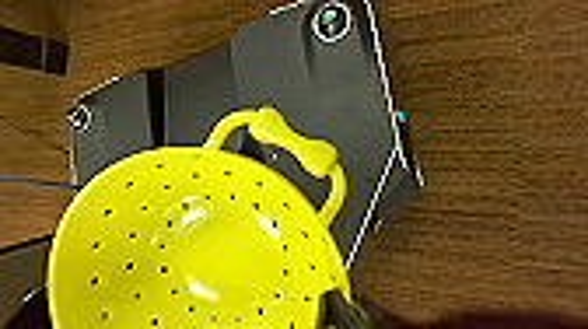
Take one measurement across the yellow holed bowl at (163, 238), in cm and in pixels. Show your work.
True size ~ 12.2 cm
Endpoints: (57, 238), (330, 238)
Size in the image = 330 - 57 = 273 px
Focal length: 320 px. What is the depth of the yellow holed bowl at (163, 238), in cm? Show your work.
Depth = focal length * true size / size in the image = 320 * 12.2 / 273 = 14.3 cm
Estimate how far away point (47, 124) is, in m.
1.10
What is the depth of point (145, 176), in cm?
14.2
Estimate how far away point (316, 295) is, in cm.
14.6
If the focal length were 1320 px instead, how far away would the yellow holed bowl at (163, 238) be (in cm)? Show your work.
Depth = focal length * true size / size in the image = 1320 * 12.2 / 273 = 59.0 cm
